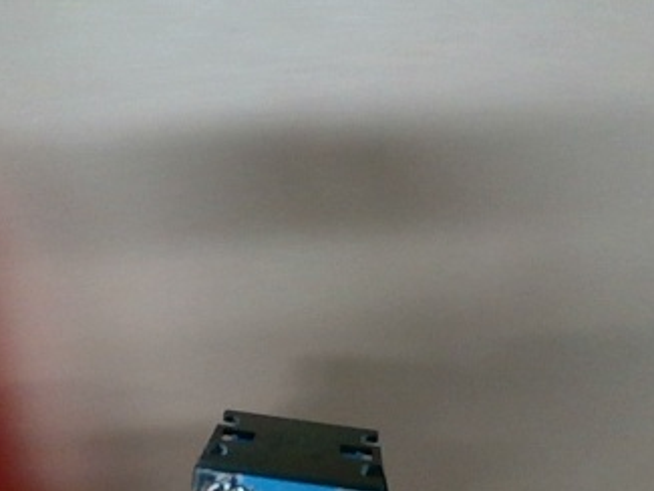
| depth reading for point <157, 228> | 208 mm |
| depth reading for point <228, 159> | 205 mm |
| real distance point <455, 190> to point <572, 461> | 88 mm |
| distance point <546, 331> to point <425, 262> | 39 mm |
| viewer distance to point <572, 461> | 224 mm |
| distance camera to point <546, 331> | 215 mm |
